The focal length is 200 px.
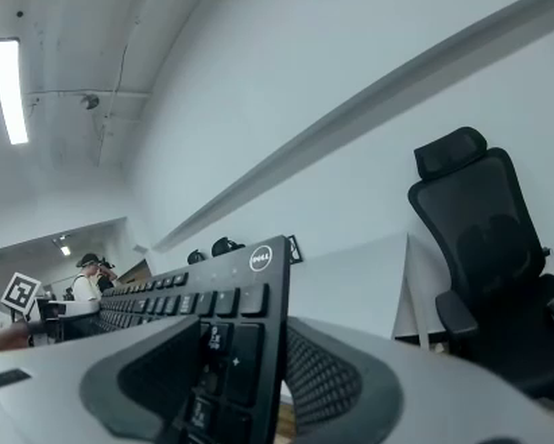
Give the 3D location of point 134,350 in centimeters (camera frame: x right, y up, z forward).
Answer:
(-5.5, -5.1, 6.1)

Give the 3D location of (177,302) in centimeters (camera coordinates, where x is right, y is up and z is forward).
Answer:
(-6.9, -5.8, 12.7)

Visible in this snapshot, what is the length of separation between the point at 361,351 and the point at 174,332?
0.273ft

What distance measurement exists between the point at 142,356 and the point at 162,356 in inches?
0.55

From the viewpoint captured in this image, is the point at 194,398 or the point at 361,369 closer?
the point at 361,369

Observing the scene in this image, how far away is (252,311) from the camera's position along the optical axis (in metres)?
0.102

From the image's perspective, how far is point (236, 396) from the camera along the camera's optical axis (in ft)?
0.273

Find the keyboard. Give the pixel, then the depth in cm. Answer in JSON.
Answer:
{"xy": [225, 375], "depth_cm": 9.3}

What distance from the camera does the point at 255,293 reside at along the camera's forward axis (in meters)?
0.106

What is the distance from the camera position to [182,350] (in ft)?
0.287

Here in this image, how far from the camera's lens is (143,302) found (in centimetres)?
14.8

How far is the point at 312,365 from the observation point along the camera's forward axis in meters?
0.079

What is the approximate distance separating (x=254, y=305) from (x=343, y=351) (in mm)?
50

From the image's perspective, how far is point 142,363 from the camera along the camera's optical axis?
59 millimetres

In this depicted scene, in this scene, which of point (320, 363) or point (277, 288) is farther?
point (277, 288)

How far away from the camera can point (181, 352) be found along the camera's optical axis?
0.086 metres
